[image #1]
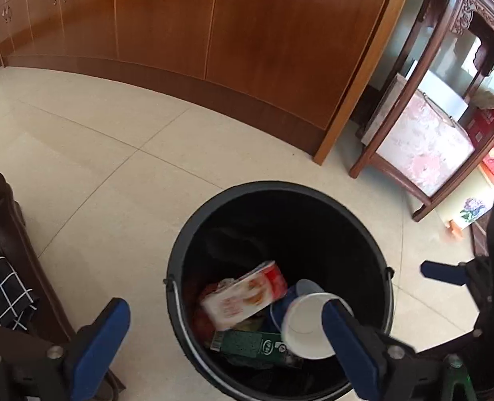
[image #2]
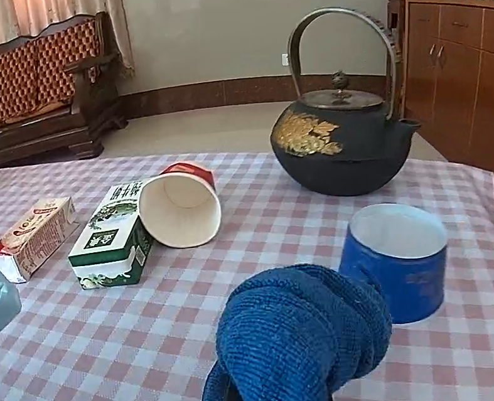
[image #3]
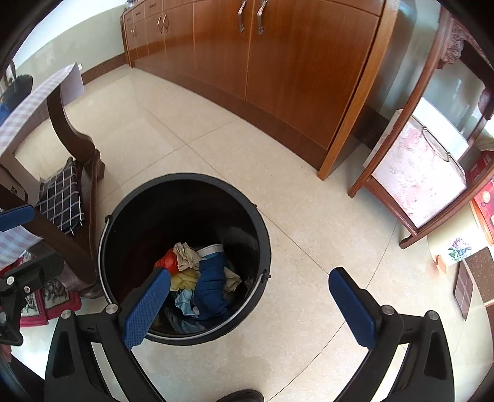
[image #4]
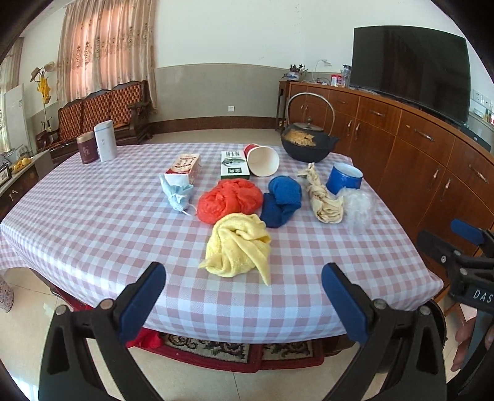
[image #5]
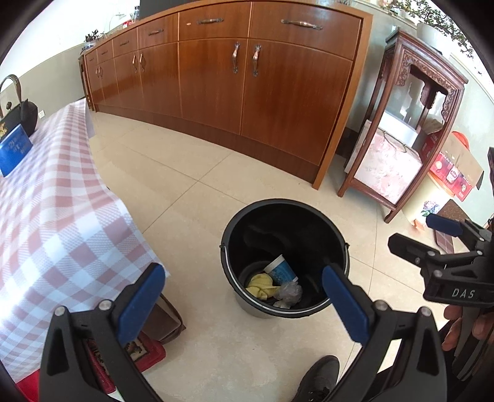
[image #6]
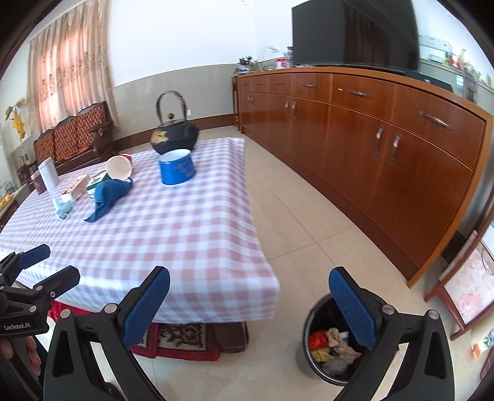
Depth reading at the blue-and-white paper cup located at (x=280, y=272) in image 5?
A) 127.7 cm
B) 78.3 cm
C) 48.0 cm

C) 48.0 cm

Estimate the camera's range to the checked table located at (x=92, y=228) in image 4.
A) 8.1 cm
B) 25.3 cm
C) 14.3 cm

B) 25.3 cm

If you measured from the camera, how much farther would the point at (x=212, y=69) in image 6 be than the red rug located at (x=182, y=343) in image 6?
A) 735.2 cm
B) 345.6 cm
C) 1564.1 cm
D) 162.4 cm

D) 162.4 cm

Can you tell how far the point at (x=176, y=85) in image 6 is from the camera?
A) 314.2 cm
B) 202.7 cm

B) 202.7 cm

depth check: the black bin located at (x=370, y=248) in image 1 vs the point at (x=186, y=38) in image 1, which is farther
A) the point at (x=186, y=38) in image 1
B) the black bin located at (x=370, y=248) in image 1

A) the point at (x=186, y=38) in image 1

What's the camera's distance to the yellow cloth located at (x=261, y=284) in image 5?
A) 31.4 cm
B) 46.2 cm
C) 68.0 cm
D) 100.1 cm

B) 46.2 cm

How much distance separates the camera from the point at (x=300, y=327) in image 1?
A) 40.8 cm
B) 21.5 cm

B) 21.5 cm

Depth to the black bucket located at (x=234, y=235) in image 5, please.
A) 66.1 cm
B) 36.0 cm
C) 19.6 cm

B) 36.0 cm

